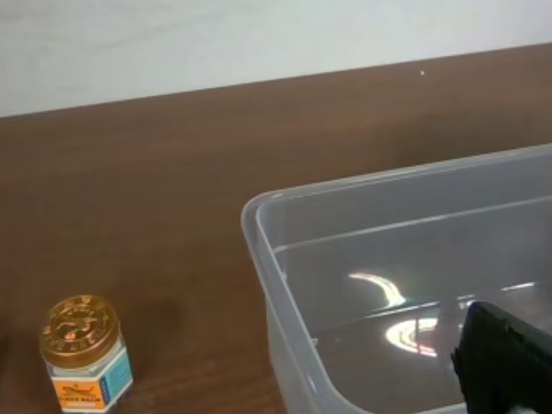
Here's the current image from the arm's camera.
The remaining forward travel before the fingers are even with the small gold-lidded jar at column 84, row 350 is 11.0 centimeters.
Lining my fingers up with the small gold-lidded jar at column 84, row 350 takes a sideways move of 6.1 centimeters to the left.
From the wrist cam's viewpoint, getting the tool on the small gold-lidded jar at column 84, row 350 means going down.
